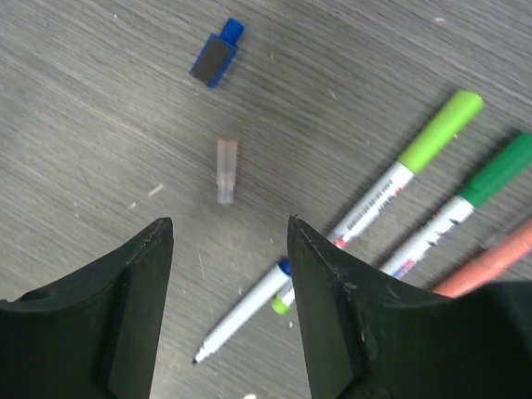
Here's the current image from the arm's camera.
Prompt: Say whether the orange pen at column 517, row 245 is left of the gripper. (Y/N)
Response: N

